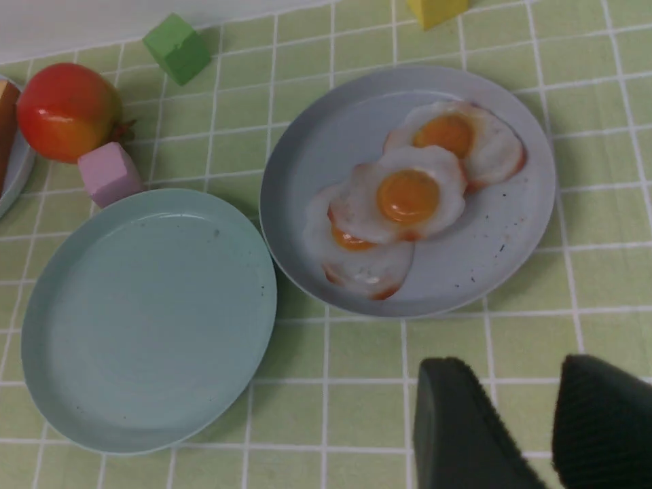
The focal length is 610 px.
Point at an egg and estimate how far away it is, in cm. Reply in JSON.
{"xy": [454, 126], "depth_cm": 40.9}
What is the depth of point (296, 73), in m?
0.486
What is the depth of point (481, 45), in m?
0.445
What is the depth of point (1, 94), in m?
0.522
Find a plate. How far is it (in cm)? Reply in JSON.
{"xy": [466, 260], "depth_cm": 37.9}
